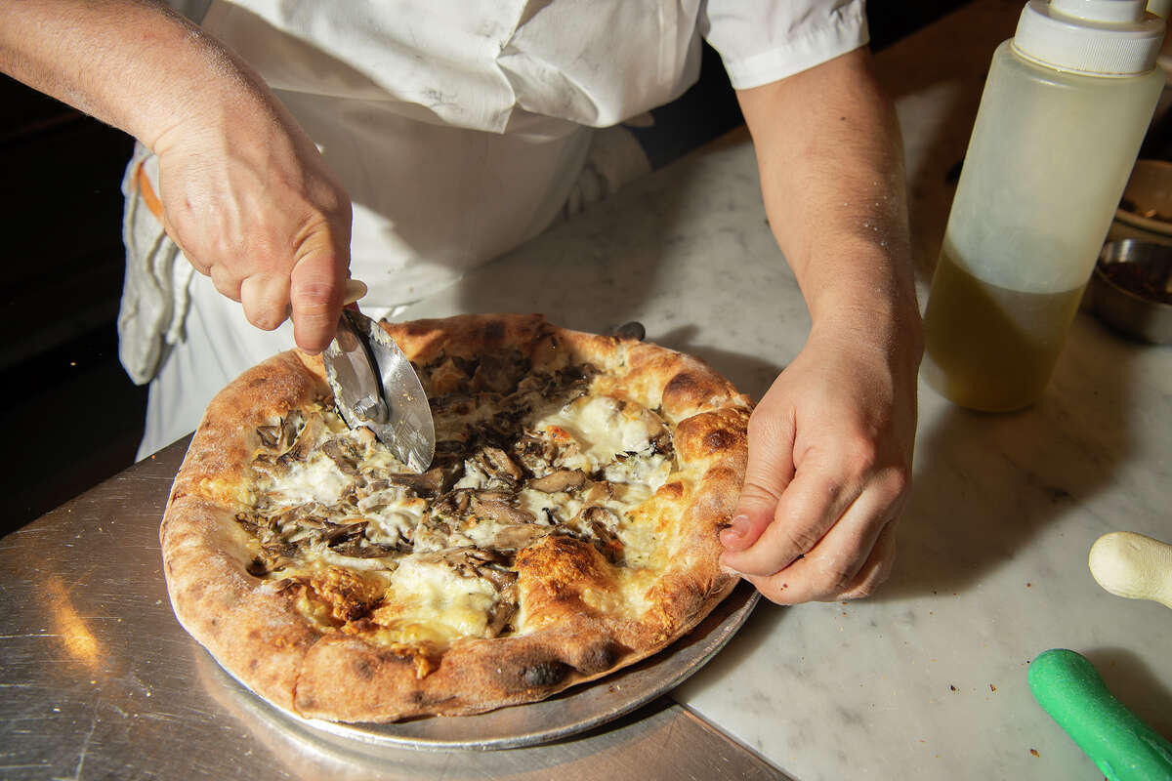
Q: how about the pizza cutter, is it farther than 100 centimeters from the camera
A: no
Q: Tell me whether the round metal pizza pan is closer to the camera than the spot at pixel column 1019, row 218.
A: yes
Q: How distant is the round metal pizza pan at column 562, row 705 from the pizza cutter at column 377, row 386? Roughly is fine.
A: 20 centimeters
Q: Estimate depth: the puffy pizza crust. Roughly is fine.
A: 55 centimeters
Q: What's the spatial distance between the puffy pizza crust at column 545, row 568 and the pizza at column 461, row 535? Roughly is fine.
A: 6 centimeters
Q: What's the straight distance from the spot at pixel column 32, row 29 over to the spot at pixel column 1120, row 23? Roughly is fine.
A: 54 centimeters
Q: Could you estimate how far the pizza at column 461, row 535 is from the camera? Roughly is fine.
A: 58 centimeters
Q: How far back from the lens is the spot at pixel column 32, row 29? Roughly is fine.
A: 58 centimeters
